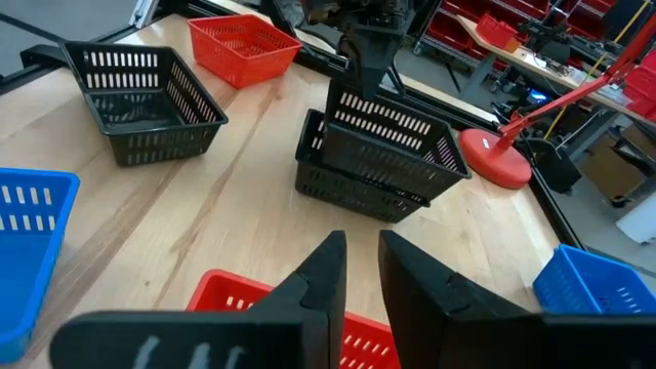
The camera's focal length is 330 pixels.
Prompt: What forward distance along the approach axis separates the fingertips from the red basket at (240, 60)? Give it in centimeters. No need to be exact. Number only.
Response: 38

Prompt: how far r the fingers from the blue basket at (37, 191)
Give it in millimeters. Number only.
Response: 232

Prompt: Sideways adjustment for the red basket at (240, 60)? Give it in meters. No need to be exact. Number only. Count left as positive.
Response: +0.13

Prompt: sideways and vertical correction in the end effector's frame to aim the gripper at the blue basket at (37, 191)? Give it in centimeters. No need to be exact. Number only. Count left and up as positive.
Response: +20, -2

